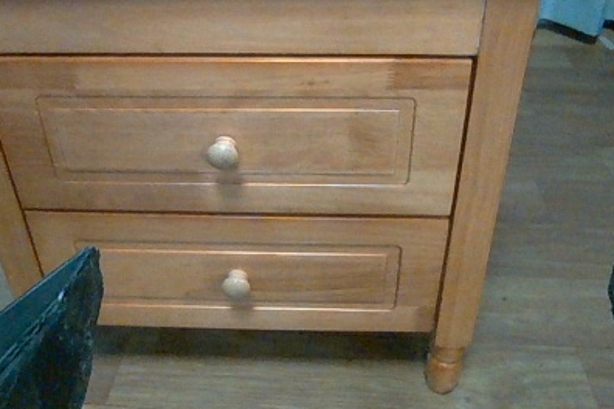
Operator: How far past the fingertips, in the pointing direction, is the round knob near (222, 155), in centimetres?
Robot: around 33.3 centimetres
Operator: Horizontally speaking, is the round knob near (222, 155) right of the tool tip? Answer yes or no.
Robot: no
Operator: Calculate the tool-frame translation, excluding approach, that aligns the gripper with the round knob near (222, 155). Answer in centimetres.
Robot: 6.5 centimetres to the left and 19.4 centimetres down
